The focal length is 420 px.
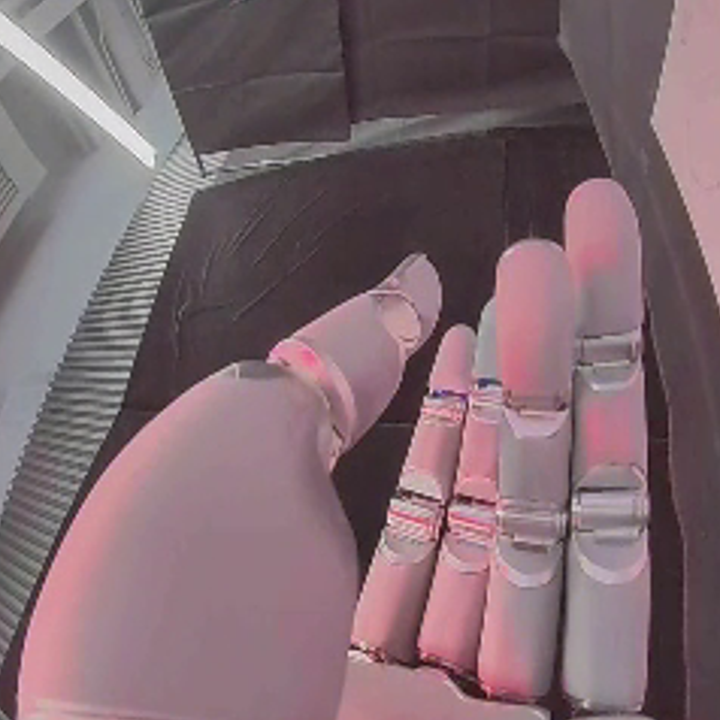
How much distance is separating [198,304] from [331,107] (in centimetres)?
67.5

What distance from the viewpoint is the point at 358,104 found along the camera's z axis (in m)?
1.273

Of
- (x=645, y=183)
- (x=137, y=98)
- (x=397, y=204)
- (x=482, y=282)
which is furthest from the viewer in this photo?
(x=137, y=98)

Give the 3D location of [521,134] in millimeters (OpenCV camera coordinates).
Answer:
(483, -546, 1132)

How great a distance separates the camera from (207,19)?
3.614 ft

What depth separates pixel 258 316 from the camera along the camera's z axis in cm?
106.7

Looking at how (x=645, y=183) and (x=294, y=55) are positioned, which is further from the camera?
(x=294, y=55)

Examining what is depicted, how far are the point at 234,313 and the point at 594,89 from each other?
941mm

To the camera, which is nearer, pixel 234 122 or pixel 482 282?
pixel 482 282

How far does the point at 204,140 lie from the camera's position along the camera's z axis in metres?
1.450

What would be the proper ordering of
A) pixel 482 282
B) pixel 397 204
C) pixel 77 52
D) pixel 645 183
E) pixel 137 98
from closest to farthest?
pixel 645 183
pixel 482 282
pixel 397 204
pixel 77 52
pixel 137 98

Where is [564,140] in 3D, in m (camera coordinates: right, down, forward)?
(0.591, -0.520, 1.073)

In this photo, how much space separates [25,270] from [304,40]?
1.518 meters

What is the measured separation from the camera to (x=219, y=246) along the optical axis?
129.8 centimetres

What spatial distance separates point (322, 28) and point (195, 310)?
77.8cm

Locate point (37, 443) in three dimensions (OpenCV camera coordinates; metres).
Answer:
(-1.068, 0.193, 1.095)

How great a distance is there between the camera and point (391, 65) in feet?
3.788

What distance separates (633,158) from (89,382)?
4.709ft

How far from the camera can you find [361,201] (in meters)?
1.178

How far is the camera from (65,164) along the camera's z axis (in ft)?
6.139

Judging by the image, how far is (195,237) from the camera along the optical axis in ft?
4.544

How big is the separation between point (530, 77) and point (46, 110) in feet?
7.497

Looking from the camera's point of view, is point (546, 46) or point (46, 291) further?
point (46, 291)
